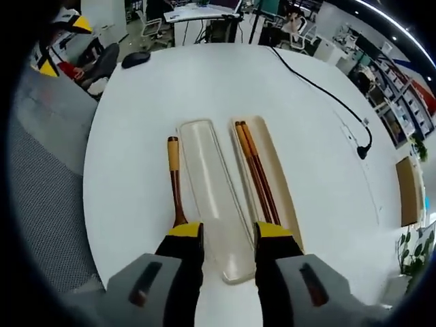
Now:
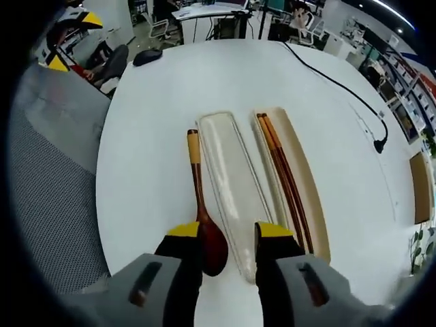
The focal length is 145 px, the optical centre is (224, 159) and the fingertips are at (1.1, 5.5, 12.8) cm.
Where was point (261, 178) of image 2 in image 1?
[236, 185]
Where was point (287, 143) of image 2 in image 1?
[264, 151]
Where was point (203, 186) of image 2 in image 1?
[181, 191]
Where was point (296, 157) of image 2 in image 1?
[272, 165]
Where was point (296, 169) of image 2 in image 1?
[272, 177]
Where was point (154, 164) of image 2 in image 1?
[137, 169]
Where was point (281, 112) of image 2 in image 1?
[260, 121]
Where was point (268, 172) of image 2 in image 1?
[243, 179]
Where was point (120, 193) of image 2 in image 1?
[106, 196]
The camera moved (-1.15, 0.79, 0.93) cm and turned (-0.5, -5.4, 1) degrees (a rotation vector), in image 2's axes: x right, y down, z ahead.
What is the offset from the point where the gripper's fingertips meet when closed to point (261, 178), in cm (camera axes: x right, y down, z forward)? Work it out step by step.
Match in image 1: (236, 185)
Lens distortion: small
With the camera's turn undone = (236, 185) rotated by (0.5, 5.4, -1) degrees = (250, 184)
Disparity in x = 250 - 261 = -11 px
Pixels from centre = 250 - 224 = 26 px
Depth = (focal length * move right - pixels from centre * move ahead) / disparity = (145 * (-1.15) - 26 * 0.93) / (-11) = (-166.75 - 24.18) / (-11) = -190.93 / (-11) = 17.4 cm
Right of the camera = (x - centre x) * depth / focal length = (261 - 224) * 17.4 / 145 = 4.4 cm
Down from the camera = (y - centre y) * depth / focal length = (178 - 159) * 17.4 / 145 = 2.3 cm
From the fingertips = (right, down, depth) - fingertips = (4.4, 2.3, 17.4) - (1.1, 5.5, 12.8) = (3.3, -3.2, 4.6) cm
If I closed now, would that point be between the fingertips? no
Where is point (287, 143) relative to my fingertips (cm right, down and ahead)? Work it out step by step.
Match in image 1: (264, 151)
Lens distortion: small
With the camera's turn undone = (264, 151) rotated by (0.5, 5.4, -1) degrees = (279, 149)
Disparity in x = 279 - 287 = -8 px, too small to triangulate
Depth by eye ~ 18.3 cm
Right of the camera ~ 8.5 cm
Down from the camera ~ -2.2 cm
From the fingertips = (right, down, depth) - fingertips = (8.5, -2.2, 18.3) - (1.1, 5.5, 12.8) = (7.4, -7.7, 5.5) cm
If I closed now, would that point be between the fingertips? no
